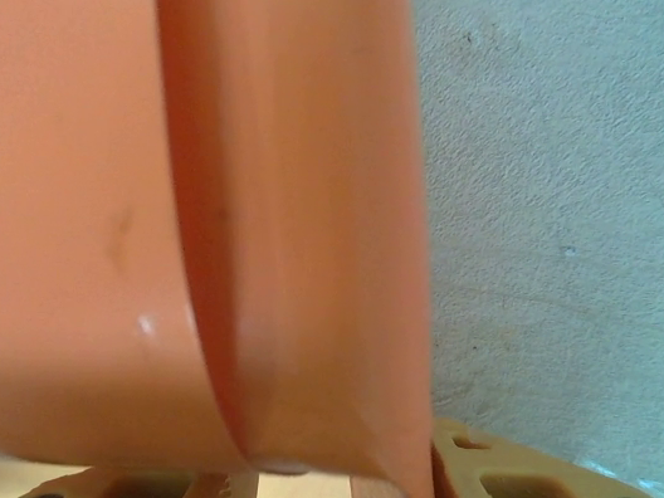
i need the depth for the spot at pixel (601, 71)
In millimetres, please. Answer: 88 millimetres
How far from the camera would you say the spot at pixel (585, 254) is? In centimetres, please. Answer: 9.2 centimetres
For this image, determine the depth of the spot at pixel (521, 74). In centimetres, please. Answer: 9.1 centimetres
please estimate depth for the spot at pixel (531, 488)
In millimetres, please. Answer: 71 millimetres
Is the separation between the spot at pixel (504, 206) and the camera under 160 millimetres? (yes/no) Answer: yes
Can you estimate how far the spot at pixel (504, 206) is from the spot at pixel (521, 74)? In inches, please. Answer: 1.0 inches
